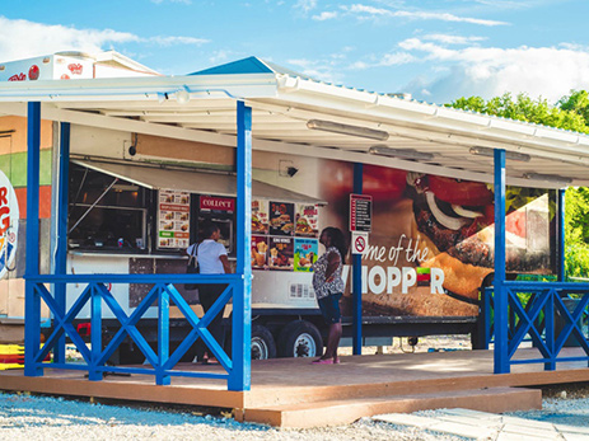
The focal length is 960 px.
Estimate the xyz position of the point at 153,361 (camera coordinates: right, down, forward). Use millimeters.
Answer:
(-1202, 1202, 8175)

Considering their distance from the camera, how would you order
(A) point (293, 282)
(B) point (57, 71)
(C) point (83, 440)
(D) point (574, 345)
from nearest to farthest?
1. (C) point (83, 440)
2. (B) point (57, 71)
3. (A) point (293, 282)
4. (D) point (574, 345)

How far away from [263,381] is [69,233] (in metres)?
2.82

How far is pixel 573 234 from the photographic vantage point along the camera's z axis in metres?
37.5

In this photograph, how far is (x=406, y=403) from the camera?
27.1 ft

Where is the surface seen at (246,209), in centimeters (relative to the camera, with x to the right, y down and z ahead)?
(-39, -9, 781)

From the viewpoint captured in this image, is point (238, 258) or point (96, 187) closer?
point (238, 258)

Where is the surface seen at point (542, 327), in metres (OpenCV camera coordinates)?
(4.03, 1.73, 15.61)

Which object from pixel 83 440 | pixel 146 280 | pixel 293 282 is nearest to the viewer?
pixel 83 440

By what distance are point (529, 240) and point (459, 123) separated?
627 centimetres

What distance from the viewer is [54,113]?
31.4 ft

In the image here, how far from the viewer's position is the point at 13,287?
10.2 m

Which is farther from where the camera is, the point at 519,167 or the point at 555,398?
the point at 519,167

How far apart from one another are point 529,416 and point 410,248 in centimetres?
480

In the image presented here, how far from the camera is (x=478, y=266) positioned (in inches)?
570

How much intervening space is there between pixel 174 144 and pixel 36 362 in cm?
299

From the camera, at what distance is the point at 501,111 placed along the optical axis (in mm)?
43725

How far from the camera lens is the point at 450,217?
1401 centimetres

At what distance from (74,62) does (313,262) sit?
3.99 m

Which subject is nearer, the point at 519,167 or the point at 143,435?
the point at 143,435

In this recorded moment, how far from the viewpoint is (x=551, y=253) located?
1557cm

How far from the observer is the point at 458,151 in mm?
11610

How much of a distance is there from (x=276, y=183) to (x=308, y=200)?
18.0 inches
